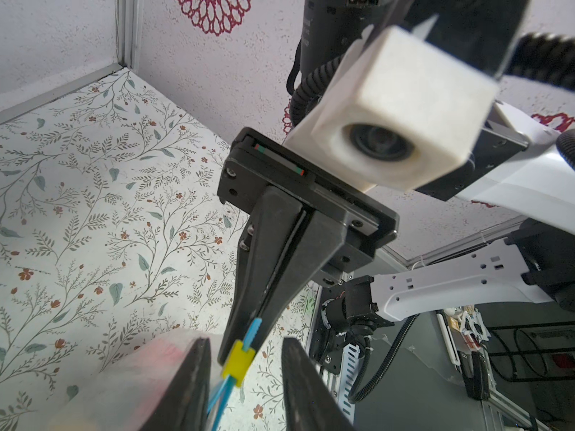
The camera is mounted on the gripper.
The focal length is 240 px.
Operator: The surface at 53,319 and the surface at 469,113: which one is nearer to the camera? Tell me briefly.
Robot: Going with the surface at 469,113.
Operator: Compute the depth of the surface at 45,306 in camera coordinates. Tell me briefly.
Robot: Estimated at 0.296 m.
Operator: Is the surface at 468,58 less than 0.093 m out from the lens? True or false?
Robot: True.
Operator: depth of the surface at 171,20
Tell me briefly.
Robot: 0.544 m from the camera.
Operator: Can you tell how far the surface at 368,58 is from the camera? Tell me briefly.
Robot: It's 0.060 m away.
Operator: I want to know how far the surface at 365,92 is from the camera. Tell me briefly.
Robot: It's roughly 0.057 m from the lens.
